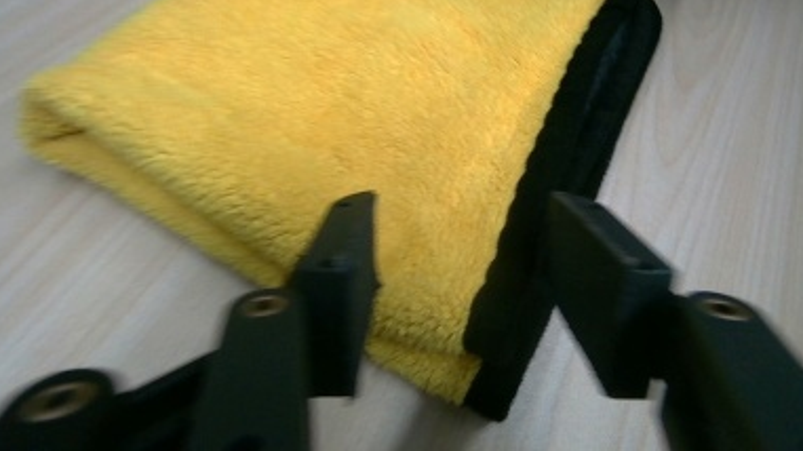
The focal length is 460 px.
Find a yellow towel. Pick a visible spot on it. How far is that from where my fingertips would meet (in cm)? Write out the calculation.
Where the fingertips would meet: pixel (462, 228), depth: about 11.4 cm
Yellow towel: pixel (338, 70), depth: about 15.5 cm
Ahead = object depth - fingertip depth = 15.5 - 11.4 = 4.1 cm
Right of the fingertips: about -3.8 cm
Down from the fingertips: about -5.1 cm
Total distance = sqrt(ahead^2 + right^2 + down^2) = sqrt(4.1^2 + (-3.8)^2 + (-5.1)^2) = 7.6 cm
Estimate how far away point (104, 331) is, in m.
0.116
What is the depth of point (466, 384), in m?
0.116
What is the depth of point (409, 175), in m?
0.138
